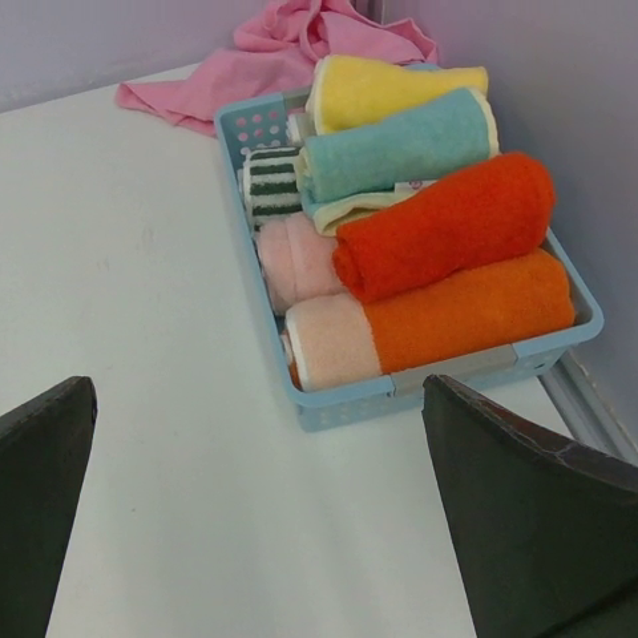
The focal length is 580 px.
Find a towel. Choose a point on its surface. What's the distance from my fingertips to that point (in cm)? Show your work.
Where the fingertips would meet: at (256, 386), depth: about 15.0 cm
Towel: at (471, 222), depth: about 35.1 cm
Ahead = object depth - fingertip depth = 35.1 - 15.0 = 20.1 cm
Right of the fingertips: about 12.9 cm
Down from the fingertips: about -7.7 cm
Distance = sqrt(ahead^2 + right^2 + down^2) = sqrt(20.1^2 + 12.9^2 + (-7.7)^2) = 25.1 cm
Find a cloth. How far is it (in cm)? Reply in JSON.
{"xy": [302, 29], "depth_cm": 58.7}
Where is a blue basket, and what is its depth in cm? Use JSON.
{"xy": [251, 120], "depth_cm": 50.4}
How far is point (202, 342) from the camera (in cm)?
47.3
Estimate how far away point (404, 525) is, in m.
0.385
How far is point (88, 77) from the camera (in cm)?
65.9
